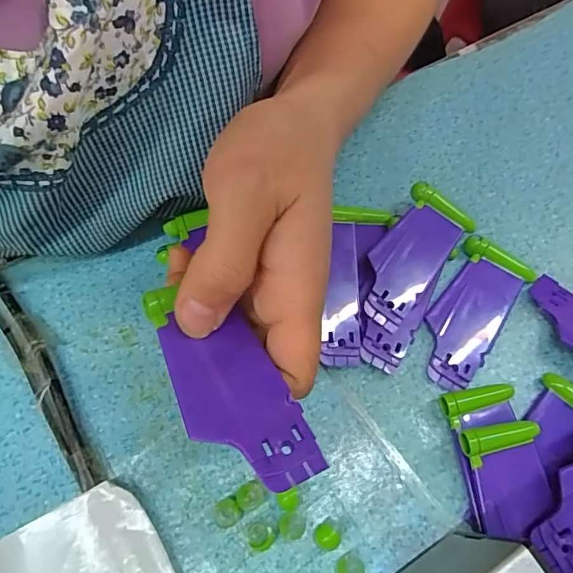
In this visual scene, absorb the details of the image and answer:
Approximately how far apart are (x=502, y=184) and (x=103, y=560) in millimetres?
305

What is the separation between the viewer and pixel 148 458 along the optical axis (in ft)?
0.789

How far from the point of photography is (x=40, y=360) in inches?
9.84

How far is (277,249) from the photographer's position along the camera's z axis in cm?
17.3

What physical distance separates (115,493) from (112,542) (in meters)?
0.020

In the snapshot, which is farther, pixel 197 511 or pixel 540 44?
pixel 540 44

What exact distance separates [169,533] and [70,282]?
0.476 feet

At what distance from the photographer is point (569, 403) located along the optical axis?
247 mm

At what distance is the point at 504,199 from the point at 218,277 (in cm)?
22.3

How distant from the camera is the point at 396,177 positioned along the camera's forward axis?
0.318 metres

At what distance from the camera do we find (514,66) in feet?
1.187

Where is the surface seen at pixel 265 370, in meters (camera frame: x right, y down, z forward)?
(-0.008, 0.030, 0.176)

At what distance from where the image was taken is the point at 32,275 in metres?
0.279

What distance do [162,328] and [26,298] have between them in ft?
0.434

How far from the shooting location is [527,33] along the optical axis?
374mm

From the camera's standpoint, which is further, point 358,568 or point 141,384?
point 141,384

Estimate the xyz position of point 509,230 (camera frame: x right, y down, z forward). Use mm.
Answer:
(137, -34, 300)

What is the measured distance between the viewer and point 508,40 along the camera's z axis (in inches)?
14.63

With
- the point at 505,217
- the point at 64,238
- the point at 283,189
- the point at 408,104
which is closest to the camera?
the point at 283,189

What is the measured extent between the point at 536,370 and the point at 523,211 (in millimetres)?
103

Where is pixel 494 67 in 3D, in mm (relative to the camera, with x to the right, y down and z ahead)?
(153, -161, 360)

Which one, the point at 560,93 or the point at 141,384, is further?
the point at 560,93

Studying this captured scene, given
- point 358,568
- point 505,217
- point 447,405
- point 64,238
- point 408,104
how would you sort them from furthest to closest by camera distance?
point 408,104 > point 505,217 > point 64,238 > point 447,405 > point 358,568
